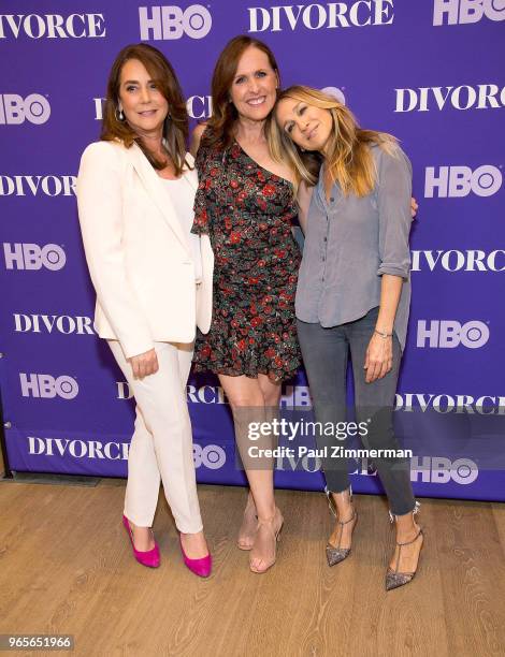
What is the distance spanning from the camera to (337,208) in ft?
7.22

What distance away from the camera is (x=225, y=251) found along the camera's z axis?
2352mm

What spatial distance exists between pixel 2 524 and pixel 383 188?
2.04m

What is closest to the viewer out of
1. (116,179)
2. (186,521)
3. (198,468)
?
(116,179)

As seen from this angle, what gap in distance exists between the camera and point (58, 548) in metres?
2.70

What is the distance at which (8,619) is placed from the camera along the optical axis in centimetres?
229

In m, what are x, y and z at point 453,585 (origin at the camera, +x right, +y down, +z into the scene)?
(0.70, 0.90, 2.41)

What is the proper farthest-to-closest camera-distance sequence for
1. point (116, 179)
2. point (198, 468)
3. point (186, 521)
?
1. point (198, 468)
2. point (186, 521)
3. point (116, 179)

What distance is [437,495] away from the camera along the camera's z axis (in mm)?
2979

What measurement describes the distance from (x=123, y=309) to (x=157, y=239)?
9.9 inches

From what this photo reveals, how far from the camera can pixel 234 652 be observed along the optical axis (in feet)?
7.02

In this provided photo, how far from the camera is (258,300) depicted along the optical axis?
94.9 inches

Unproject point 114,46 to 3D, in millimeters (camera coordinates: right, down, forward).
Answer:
(-534, -1090, 2666)

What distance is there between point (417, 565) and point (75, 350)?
1.67m

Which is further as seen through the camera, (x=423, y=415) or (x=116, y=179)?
(x=423, y=415)

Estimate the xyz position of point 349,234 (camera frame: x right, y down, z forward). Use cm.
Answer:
(31, -30, 219)

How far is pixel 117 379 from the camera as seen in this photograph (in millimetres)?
3062

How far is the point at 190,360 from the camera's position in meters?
2.48

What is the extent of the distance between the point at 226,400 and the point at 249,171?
111 centimetres

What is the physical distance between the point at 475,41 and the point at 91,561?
2.37 metres

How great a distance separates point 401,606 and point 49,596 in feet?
3.97

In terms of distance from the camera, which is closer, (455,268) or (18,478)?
(455,268)
